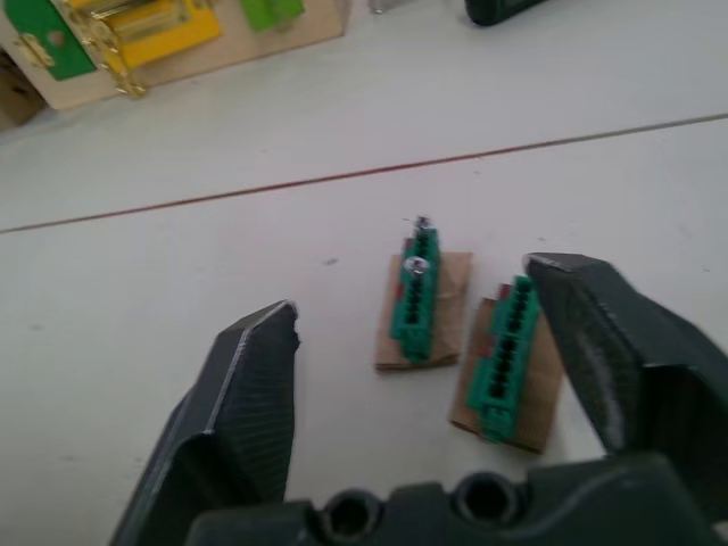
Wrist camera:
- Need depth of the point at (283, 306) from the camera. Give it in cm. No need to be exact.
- approximately 11 centimetres
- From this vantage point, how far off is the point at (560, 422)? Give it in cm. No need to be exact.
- approximately 11 centimetres
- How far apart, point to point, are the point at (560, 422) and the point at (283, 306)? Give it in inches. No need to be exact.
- approximately 3 inches
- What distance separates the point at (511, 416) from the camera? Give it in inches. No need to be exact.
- approximately 4 inches
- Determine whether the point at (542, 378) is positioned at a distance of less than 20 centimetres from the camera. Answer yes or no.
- yes
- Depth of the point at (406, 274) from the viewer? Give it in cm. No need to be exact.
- approximately 14 centimetres
